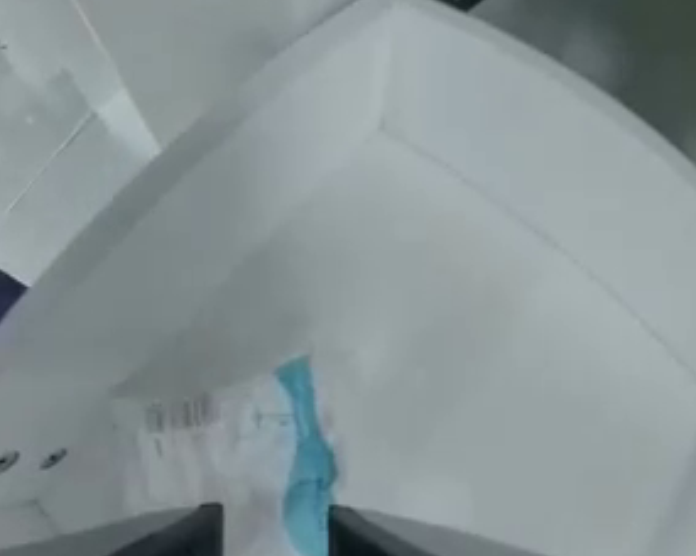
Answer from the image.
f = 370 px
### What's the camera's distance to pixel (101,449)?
14.3 cm

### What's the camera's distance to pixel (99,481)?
13.8 cm

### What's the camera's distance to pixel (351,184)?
19.1 cm

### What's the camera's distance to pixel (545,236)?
18.6 cm

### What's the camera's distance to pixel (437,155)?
19.5 cm

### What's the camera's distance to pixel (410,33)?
15.4 cm

